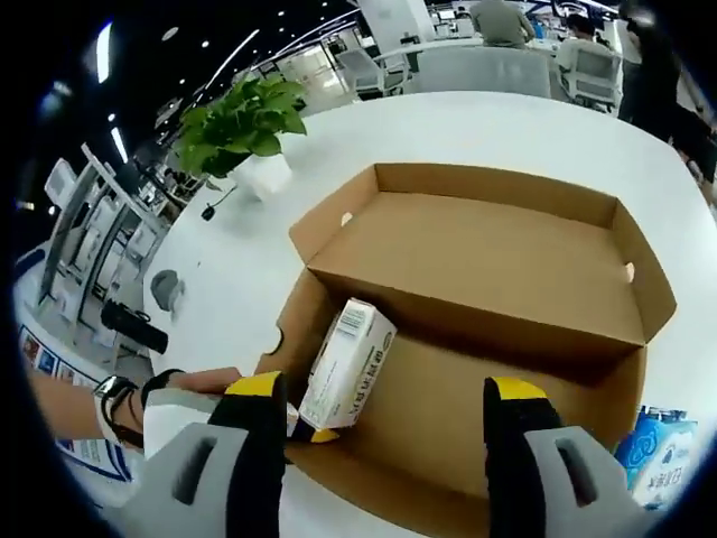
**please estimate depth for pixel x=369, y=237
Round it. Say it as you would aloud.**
Twenty-three centimetres

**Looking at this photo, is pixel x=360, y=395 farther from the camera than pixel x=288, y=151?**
No

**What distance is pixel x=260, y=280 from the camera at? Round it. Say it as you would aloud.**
Thirty-eight centimetres

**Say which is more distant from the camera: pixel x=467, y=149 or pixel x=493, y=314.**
Pixel x=467, y=149

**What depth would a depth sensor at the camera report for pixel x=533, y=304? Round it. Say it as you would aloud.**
Fourteen centimetres

